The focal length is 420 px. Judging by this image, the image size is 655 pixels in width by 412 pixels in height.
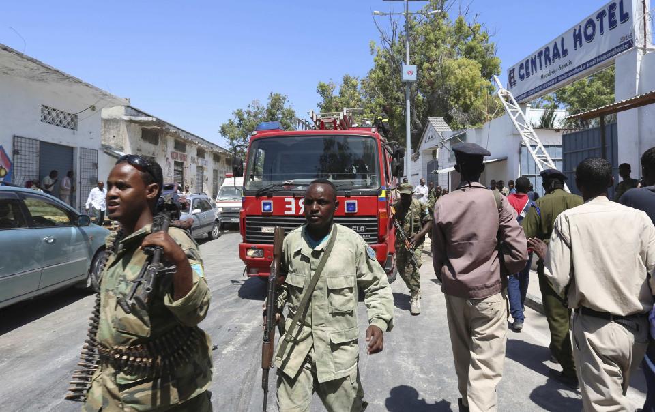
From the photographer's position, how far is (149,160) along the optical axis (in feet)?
6.00

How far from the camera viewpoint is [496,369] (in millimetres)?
2654

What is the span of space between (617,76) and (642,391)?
825cm

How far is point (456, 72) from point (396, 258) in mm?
23080

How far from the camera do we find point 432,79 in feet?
90.7

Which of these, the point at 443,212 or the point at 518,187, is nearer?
the point at 443,212

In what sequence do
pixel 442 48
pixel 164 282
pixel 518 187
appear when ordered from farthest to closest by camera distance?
1. pixel 442 48
2. pixel 518 187
3. pixel 164 282

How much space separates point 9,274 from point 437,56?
27.1 m

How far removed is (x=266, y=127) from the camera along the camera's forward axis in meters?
7.03

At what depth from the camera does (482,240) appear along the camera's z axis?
2703 millimetres

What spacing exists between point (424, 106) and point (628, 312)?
2827cm

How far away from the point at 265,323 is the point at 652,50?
10.4 meters

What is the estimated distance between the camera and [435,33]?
27.1 meters

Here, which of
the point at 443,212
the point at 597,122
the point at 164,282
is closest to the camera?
the point at 164,282

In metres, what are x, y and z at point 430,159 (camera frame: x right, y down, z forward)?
(6.25, -2.82, 25.52)

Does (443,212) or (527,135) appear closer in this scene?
(443,212)

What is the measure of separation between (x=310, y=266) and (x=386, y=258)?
3.74 meters

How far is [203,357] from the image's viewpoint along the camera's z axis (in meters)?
1.78

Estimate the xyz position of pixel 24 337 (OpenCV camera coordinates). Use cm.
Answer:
(-341, 149, 476)

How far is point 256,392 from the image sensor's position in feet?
11.2

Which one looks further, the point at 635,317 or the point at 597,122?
the point at 597,122

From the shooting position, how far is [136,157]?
1696mm

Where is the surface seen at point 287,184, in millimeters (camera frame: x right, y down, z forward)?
(-557, -300, 5898)
